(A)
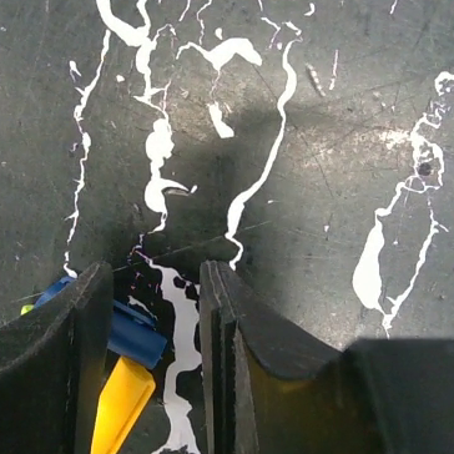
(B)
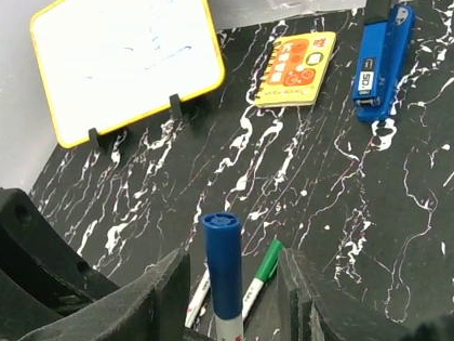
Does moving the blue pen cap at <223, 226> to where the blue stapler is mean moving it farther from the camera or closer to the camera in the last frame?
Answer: Farther.
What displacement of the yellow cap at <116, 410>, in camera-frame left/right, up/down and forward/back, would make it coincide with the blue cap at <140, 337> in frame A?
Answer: 0.8 cm to the right, 2.4 cm up, 0.2 cm back.
